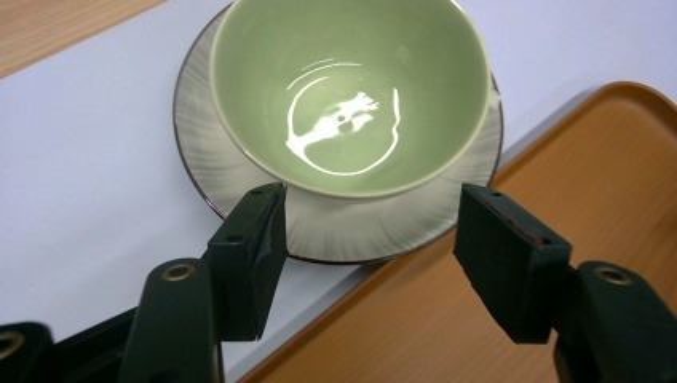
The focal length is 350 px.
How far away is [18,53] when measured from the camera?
21.6 centimetres

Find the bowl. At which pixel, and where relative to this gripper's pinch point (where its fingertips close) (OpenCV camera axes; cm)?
[350,86], offset (-0.2, -7.4, 10.7)

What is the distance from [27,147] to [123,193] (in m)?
0.06

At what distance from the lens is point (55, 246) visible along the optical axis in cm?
18.4

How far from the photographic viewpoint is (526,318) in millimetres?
74

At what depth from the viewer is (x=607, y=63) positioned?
0.837 ft

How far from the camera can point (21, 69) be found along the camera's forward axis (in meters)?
0.21

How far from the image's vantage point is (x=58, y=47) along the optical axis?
220 mm

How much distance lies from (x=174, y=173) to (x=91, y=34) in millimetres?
116

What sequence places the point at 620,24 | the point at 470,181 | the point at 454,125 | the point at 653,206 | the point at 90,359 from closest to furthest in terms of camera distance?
the point at 90,359 < the point at 454,125 < the point at 470,181 < the point at 653,206 < the point at 620,24

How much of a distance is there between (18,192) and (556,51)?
1.182 ft

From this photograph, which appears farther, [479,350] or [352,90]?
[352,90]

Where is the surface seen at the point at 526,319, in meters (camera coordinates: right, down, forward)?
(0.040, 0.028, 0.074)

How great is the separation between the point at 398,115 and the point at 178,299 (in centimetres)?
18.0

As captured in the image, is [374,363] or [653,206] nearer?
[374,363]

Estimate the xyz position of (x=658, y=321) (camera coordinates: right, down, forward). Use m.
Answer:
(0.050, 0.020, 0.054)

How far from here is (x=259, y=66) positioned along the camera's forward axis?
187 mm

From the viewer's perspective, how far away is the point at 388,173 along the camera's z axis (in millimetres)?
197
